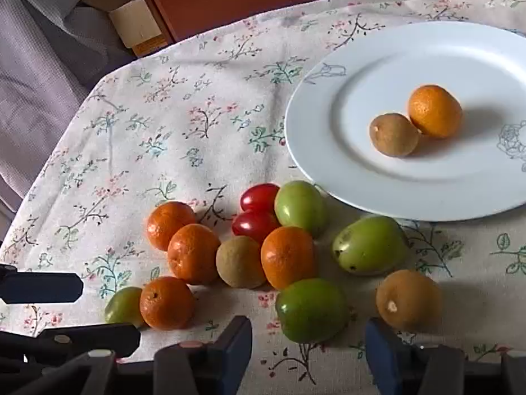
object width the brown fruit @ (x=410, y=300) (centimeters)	2.9
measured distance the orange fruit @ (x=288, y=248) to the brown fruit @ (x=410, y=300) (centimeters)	6.2
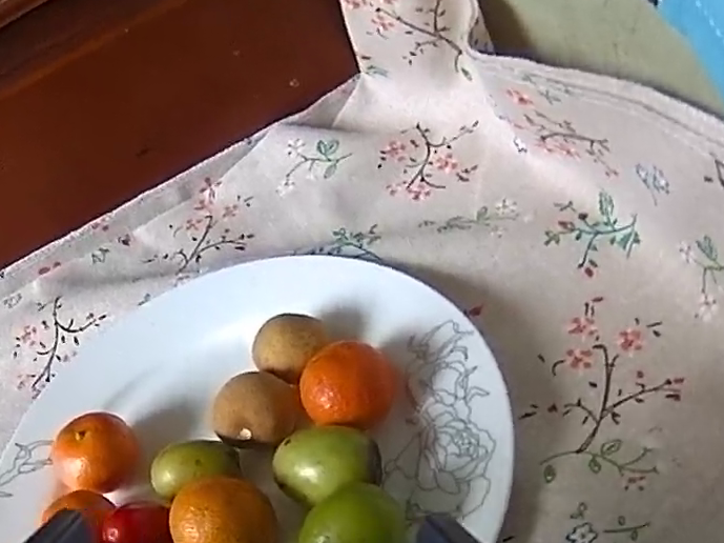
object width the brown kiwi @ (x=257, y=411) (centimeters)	3.1
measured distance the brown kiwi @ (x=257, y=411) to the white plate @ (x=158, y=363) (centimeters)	7.5
